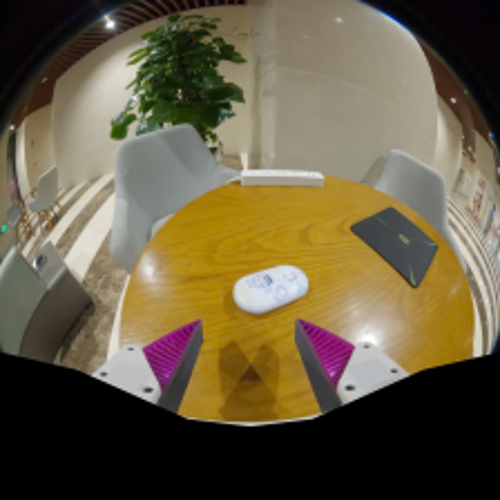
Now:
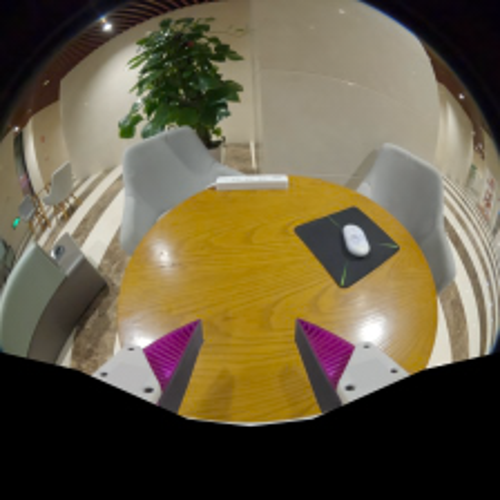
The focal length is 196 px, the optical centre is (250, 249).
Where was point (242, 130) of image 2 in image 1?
[233, 141]
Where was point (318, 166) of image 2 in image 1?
[328, 171]
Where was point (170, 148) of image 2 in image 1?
[169, 146]
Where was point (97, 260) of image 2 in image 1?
[81, 273]
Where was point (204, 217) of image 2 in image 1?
[234, 213]
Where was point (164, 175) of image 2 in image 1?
[161, 176]
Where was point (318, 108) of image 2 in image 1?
[331, 111]
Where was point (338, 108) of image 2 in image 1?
[350, 112]
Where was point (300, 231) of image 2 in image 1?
[356, 230]
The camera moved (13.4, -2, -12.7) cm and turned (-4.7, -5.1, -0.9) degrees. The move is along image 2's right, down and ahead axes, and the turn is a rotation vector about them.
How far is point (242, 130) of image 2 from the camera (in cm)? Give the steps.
Same point in image 1: (233, 141)
Lens distortion: too large to triangulate
Estimated depth ≈ 291.6 cm
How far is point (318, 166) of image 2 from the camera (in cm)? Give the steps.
Same point in image 1: (328, 171)
Lens distortion: too large to triangulate
Estimated depth ≈ 102.6 cm
